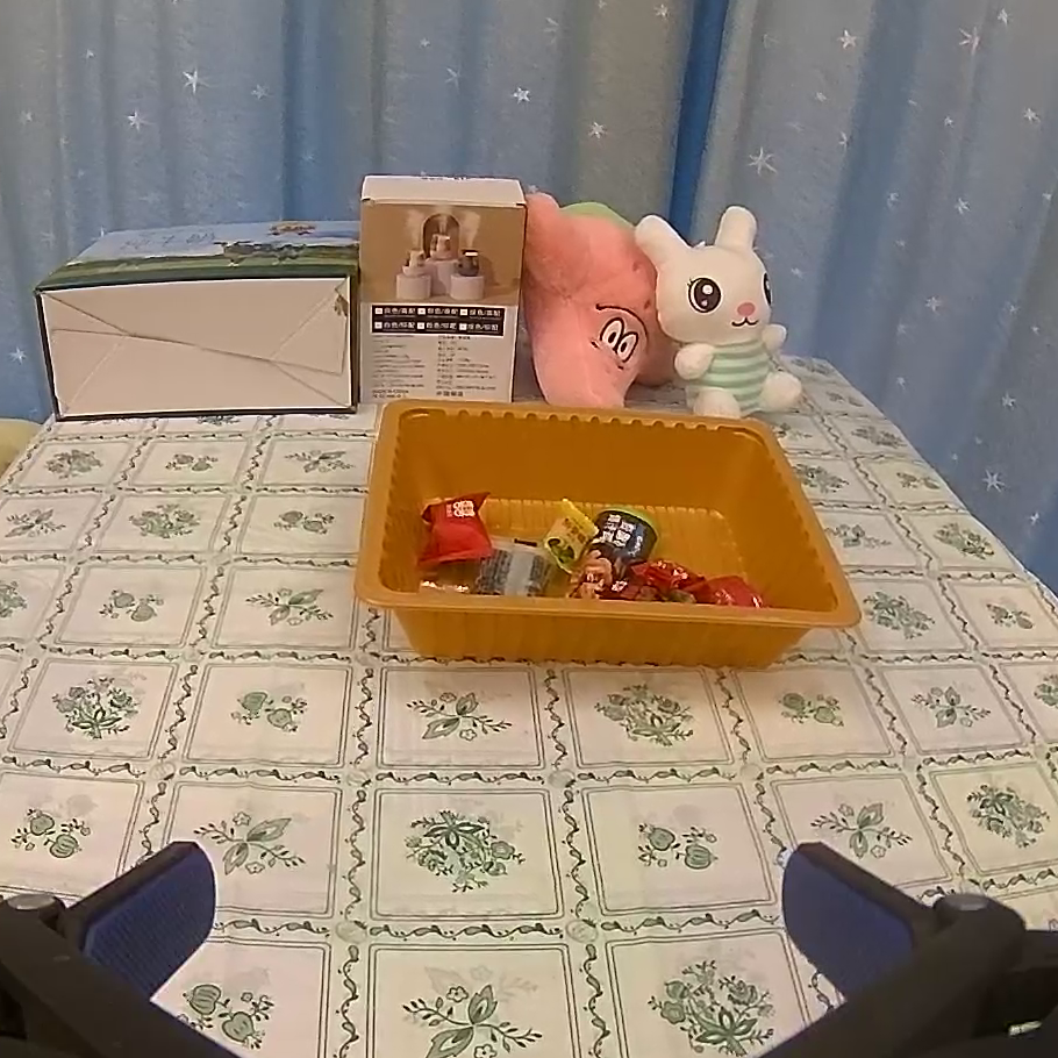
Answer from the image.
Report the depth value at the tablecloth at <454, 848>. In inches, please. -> 15.2 inches or so.
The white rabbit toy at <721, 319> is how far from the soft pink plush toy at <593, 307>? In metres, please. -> My estimate is 0.108 metres.
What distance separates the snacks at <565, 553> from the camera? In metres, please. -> 0.527 metres.
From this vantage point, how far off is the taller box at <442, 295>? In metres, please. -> 0.660 metres, roughly.
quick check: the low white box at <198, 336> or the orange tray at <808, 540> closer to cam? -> Pretty sure it's the orange tray.
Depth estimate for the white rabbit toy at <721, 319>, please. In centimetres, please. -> It's 66.1 centimetres away.
